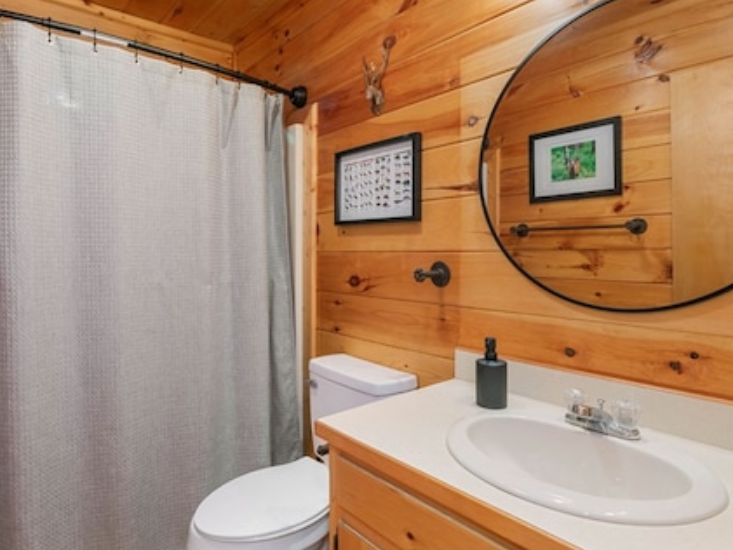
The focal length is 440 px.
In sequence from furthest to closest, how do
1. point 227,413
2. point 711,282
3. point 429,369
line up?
point 227,413
point 429,369
point 711,282

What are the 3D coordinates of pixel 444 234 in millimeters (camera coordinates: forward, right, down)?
(1380, 243, -133)

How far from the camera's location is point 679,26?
0.92 meters

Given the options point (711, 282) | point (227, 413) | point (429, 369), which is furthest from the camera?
point (227, 413)

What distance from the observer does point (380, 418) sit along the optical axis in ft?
3.41

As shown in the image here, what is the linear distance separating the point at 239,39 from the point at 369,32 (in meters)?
1.02

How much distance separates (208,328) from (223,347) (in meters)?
0.10

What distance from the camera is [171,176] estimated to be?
1567 millimetres

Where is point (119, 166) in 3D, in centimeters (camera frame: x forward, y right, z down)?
(145, -85, -38)

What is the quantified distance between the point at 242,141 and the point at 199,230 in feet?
1.36

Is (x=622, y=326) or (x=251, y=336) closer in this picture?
(x=622, y=326)

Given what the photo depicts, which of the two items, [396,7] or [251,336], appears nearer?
[396,7]

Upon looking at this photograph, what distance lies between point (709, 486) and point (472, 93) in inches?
41.6

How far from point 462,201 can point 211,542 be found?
1168 mm

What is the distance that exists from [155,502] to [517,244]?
1518mm

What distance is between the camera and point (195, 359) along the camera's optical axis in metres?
1.63

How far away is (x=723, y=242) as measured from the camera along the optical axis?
0.89 m

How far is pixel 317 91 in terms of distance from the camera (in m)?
1.86

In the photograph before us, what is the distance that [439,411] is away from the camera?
109 centimetres

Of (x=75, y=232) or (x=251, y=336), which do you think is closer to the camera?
(x=75, y=232)

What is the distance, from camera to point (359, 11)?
5.33 ft

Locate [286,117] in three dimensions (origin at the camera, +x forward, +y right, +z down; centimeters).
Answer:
(204, -39, -76)

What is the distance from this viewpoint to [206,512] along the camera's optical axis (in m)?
1.25
